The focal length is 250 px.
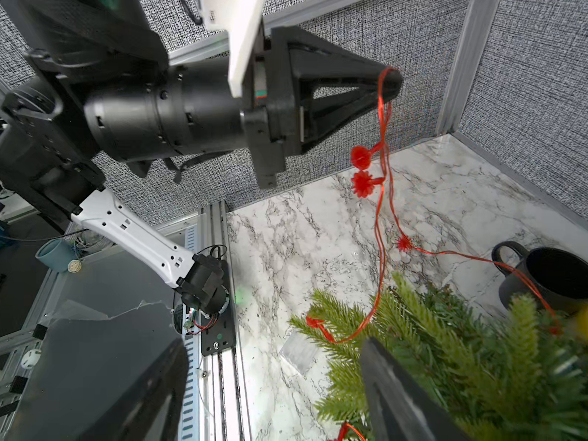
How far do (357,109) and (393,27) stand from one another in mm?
581

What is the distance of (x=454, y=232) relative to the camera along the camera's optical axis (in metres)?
0.58

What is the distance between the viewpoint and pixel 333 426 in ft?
1.33

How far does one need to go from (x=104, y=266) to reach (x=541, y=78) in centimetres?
116.5

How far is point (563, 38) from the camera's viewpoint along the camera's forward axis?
50.2cm

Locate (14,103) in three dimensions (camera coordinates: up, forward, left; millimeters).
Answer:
(79, 159, 202)

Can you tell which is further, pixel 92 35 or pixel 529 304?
pixel 529 304

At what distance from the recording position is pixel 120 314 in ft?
1.93

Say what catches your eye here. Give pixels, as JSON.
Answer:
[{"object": "string lights", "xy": [363, 183]}]

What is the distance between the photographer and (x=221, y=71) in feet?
0.49

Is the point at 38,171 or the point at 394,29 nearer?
the point at 38,171

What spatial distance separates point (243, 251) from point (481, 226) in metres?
0.56

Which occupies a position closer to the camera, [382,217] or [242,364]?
[242,364]

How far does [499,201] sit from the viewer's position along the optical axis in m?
0.61

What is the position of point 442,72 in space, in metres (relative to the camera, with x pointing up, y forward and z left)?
(0.384, 0.710, -0.408)

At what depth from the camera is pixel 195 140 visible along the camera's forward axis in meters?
0.16

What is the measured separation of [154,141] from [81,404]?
2.013 ft

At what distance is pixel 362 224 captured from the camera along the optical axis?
637mm
